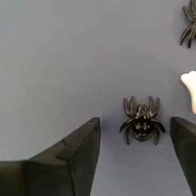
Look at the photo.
**Question:** In the wrist view, how should the gripper be shifted to sit in line with the small black plastic spider @ [142, 121], in m?
**Answer:** right 0.003 m, up 0.005 m

